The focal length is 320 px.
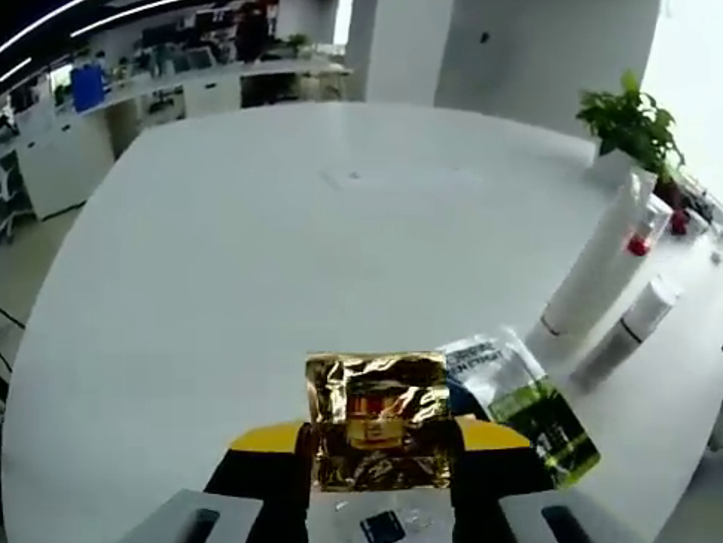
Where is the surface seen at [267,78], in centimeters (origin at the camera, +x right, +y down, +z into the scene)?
(-94.2, -192.8, 260.1)

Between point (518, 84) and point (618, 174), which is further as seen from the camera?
point (518, 84)

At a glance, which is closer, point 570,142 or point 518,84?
point 570,142

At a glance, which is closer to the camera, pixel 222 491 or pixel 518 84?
pixel 222 491

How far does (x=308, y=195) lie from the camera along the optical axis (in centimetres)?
42.2

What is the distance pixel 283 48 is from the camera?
281.8 cm

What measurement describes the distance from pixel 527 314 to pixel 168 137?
0.837m

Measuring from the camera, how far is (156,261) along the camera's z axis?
0.302 m

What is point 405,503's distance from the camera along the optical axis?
0.158 meters

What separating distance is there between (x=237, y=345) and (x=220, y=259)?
116mm

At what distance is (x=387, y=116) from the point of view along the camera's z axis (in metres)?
0.815

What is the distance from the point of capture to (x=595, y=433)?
18.9 cm

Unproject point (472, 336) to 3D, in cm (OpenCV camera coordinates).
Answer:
(9.8, 5.7, 26.3)

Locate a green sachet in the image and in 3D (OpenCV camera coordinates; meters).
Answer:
(528,409), at (0.132, 0.108, 0.206)

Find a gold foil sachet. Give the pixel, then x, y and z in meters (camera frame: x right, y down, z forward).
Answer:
(378, 420), at (0.007, 0.061, 0.119)

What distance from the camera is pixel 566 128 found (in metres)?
2.011

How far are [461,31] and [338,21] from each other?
93.41 inches

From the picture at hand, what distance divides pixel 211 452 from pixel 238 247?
22.0 centimetres

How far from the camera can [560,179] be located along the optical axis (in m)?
0.647
